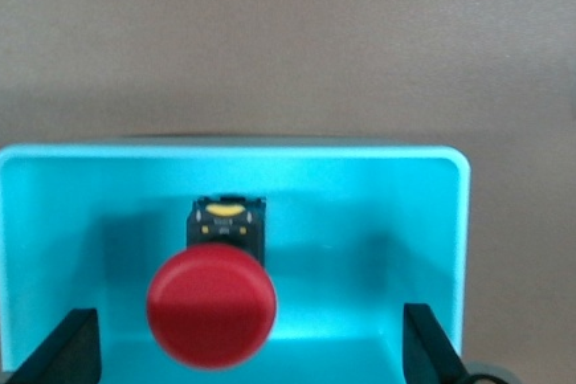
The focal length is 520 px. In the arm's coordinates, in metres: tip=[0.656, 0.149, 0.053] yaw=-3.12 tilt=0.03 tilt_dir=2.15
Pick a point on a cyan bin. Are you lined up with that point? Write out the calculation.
Cyan bin: at (32, 224)
Going straight down, the gripper lands at: (253, 317)
Error right in the image ≈ -0.070 m
Error up in the image ≈ 0.032 m
Image right, in the arm's axes = (cos(yaw), sin(yaw)) = (cos(-3.12), sin(-3.12)) = (-1.000, -0.022)
Image up, in the arm's axes = (-sin(yaw), cos(yaw)) = (0.022, -1.000)
Move = error right · image right + error up · image up = -0.070 · (-1.000, -0.022) + 0.032 · (0.022, -1.000) = (0.071, -0.030) m
Goal = tip + move = (0.656, 0.149) + (0.071, -0.030) = (0.727, 0.119) m
Length of the move = √(0.071² + (-0.030)²) = 0.077 m
Lined up (within 0.02 m)? 0.077 ≥ 0.02, so no
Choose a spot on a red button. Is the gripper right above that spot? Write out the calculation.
Red button: at (212, 303)
Going straight down, the gripper lands at: (253, 317)
Error right in the image ≈ -0.010 m
Error up in the image ≈ 0.014 m
Image right, in the arm's axes = (cos(yaw), sin(yaw)) = (cos(-3.12), sin(-3.12)) = (-1.000, -0.022)
Image up, in the arm's axes = (-sin(yaw), cos(yaw)) = (0.022, -1.000)
Move = error right · image right + error up · image up = -0.010 · (-1.000, -0.022) + 0.014 · (0.022, -1.000) = (0.010, -0.014) m
Goal = tip + move = (0.656, 0.149) + (0.010, -0.014) = (0.666, 0.135) m
Length of the move = √(0.010² + (-0.014)²) = 0.017 m
Lined up (within 0.02 m)? 0.017 < 0.02, so yes
